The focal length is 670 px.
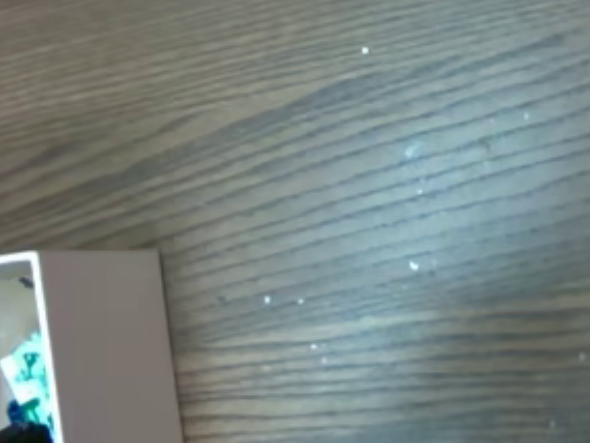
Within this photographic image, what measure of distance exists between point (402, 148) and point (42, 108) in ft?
0.655

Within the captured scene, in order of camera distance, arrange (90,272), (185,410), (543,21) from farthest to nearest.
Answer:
(185,410) > (543,21) > (90,272)

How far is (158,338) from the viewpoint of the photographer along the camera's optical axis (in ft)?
1.127

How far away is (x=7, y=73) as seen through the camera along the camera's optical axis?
1.279ft

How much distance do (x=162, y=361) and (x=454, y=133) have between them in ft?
0.599

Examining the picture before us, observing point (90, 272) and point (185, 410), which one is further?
point (185, 410)

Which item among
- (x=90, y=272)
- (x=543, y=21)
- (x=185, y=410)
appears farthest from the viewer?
(x=185, y=410)

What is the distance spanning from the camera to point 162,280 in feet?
1.168

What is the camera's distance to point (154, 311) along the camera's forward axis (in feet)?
1.126

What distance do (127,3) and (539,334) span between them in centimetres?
27.5

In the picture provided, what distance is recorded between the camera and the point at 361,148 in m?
0.335

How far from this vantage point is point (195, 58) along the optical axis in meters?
0.360

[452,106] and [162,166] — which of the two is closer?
[452,106]

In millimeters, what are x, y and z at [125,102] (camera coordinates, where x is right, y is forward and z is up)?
(-89, 370, 64)

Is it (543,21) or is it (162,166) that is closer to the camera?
(543,21)

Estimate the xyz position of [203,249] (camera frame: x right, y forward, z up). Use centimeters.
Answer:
(-4.6, 35.4, -1.4)

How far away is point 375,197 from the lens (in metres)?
0.332

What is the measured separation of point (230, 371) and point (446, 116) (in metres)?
0.168

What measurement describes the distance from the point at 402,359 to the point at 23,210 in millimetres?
220

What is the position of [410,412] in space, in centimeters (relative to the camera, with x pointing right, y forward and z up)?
(5.7, 32.2, -9.3)

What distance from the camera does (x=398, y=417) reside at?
32.4 centimetres

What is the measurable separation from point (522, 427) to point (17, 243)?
281 mm

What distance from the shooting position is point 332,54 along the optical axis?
34.1 centimetres
